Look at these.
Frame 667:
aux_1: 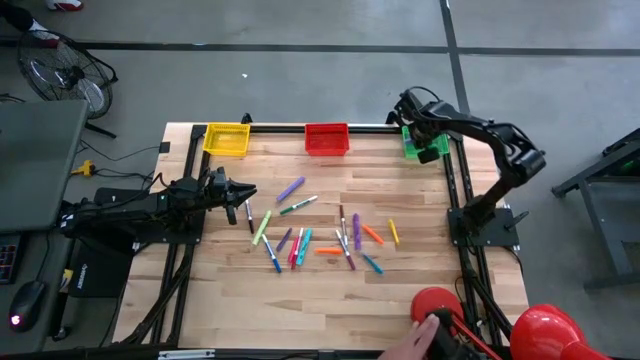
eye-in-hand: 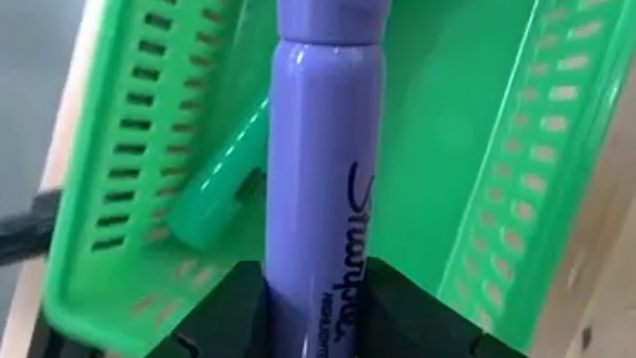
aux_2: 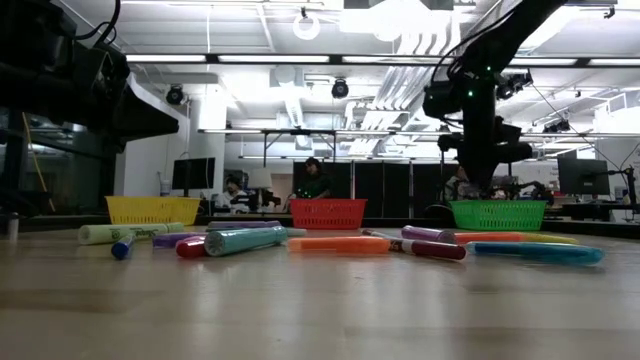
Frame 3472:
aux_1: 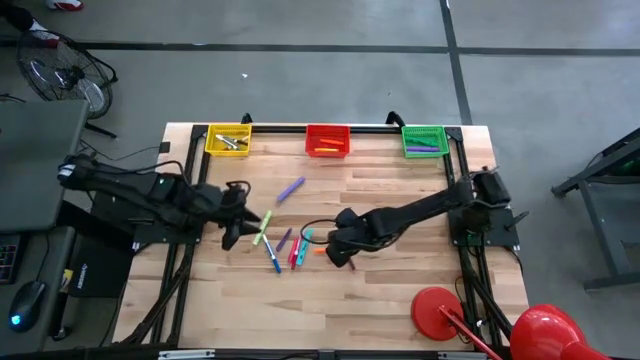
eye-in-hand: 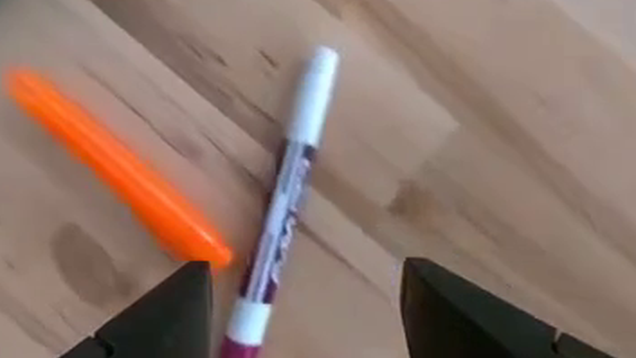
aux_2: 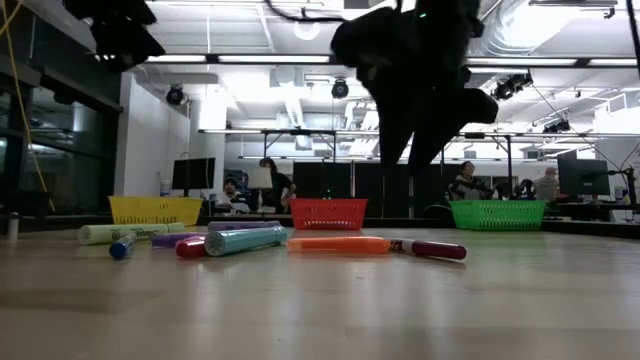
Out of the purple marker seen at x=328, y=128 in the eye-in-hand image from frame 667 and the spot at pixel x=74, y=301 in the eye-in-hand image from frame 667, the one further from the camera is the spot at pixel x=74, y=301 in the eye-in-hand image from frame 667.
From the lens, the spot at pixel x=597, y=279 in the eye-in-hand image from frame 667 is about 19.1 cm away.
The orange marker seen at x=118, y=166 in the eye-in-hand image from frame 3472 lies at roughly 17.3 cm from the camera.
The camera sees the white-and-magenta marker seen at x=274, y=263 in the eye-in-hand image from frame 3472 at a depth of 17.4 cm.
